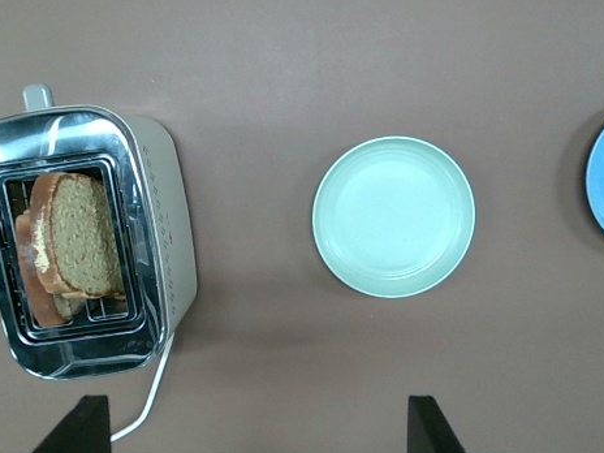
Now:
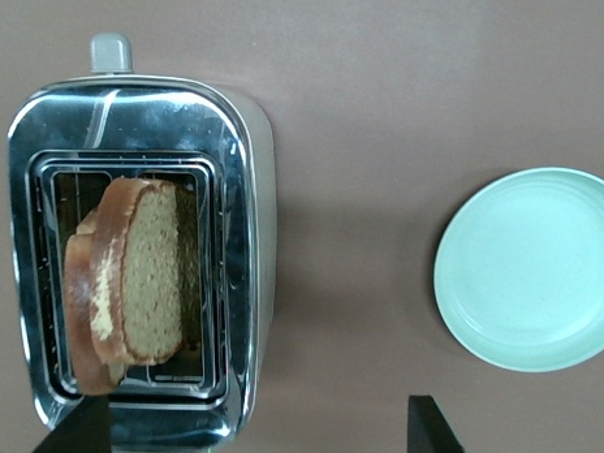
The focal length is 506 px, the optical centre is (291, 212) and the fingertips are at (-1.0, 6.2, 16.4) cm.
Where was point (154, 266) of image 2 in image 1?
[78, 229]
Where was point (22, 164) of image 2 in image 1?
out of view
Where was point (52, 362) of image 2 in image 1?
[19, 315]
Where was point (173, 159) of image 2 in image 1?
[85, 158]
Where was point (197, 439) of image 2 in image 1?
[130, 359]
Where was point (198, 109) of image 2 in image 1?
[95, 123]
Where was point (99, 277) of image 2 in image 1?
[36, 231]
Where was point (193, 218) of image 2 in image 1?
[106, 200]
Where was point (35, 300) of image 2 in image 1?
[2, 272]
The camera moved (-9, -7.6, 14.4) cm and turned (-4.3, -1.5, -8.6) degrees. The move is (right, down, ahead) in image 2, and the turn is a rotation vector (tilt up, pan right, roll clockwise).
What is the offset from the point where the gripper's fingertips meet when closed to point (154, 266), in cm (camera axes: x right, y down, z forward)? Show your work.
In image 1: (78, 229)
Lens distortion: small
Without the rotation = (78, 229) rotated by (4.3, 1.5, 8.6) degrees = (96, 160)
Shift in y = 160 - 266 = -106 px
Pixels from centre = 160 - 212 = -52 px
Depth = (focal length * move down - pixels from centre * move ahead) / shift = (506 * (-7.6) - (-52) * 14.4) / (-106) = (-3845.6 - (-748.8)) / (-106) = -3096.8 / (-106) = 29.2 cm
Right of the camera = (x - centre x) * depth / focal length = (154 - 291) * 29.2 / 506 = -7.9 cm
Down from the camera = (y - centre y) * depth / focal length = (266 - 212) * 29.2 / 506 = 3.1 cm
From the fingertips = (right, down, depth) - fingertips = (-7.9, 3.1, 29.2) - (-1.0, 6.2, 16.4) = (-6.9, -3.1, 12.8) cm
Between the fingers? no
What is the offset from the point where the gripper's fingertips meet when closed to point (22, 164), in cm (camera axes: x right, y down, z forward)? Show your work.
In image 1: out of view, so can't triangulate
Depth ~ 30.3 cm
Right of the camera ~ -16.3 cm
Down from the camera ~ -2.9 cm
From the fingertips = (right, down, depth) - fingertips = (-16.3, -2.9, 30.3) - (-1.0, 6.2, 16.4) = (-15.3, -9.1, 13.9) cm
Between the fingers? no
